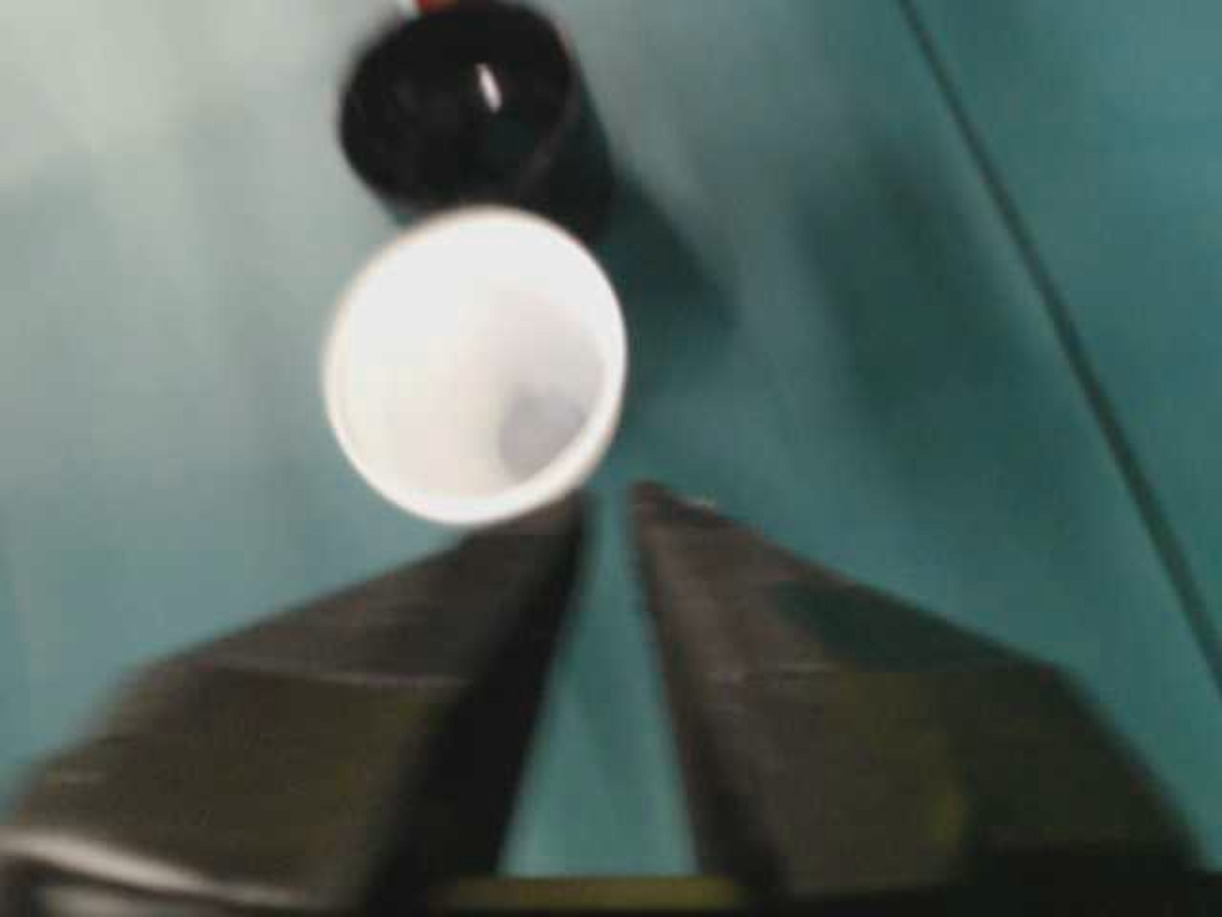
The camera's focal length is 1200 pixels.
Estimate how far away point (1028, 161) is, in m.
0.36
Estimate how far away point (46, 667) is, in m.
0.38
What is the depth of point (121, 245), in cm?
41.4
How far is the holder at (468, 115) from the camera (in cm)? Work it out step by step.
True size ≈ 7.5 cm
Edges: (341, 97), (599, 126)
Size in pixels = √((599 - 341)² + (126 - 97)²) = 260 px
Depth = focal length · true size / size in pixels = 1200 · 7.5 / 260 = 34.6 cm
